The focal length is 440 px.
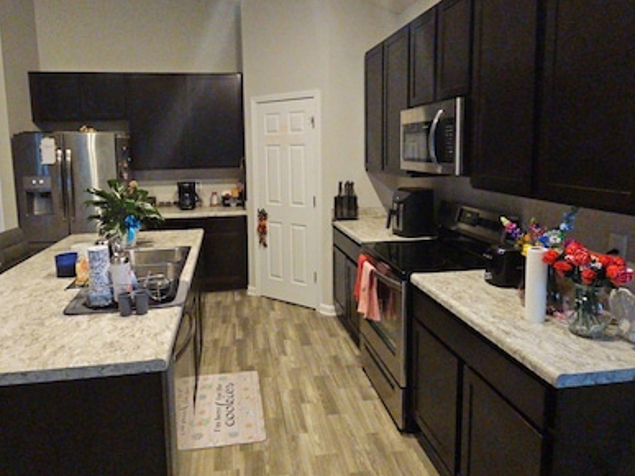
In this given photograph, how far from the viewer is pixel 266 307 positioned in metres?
4.29

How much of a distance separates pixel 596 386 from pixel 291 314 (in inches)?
117

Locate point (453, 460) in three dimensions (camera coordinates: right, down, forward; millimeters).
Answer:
(555, 912, 1993)

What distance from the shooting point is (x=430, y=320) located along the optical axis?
83.1 inches

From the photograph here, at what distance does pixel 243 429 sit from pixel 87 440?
4.03 ft

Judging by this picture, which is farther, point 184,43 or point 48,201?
point 184,43

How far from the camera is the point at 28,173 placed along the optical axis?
379 centimetres

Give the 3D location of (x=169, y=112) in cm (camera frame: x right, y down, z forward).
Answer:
(-158, -135, 447)

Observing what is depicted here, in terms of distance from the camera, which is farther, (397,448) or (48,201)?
(48,201)

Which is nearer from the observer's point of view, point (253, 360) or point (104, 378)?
point (104, 378)

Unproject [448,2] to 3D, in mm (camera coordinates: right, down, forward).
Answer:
(703, -1284, 2333)

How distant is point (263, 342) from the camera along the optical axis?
3560 mm

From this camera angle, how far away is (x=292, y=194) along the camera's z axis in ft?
13.6

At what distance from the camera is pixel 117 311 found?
5.54ft

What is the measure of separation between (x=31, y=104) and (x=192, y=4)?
2.02m

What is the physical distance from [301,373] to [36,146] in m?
3.04

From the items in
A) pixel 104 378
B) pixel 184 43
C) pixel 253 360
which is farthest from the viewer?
pixel 184 43

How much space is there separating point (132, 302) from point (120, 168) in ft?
9.41

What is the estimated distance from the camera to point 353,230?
334 cm

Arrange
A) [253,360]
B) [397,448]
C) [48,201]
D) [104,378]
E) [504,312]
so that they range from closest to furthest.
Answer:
[104,378] → [504,312] → [397,448] → [253,360] → [48,201]

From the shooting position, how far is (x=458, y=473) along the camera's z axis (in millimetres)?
1967

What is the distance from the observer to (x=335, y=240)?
381 centimetres

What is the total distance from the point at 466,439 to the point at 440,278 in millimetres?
670
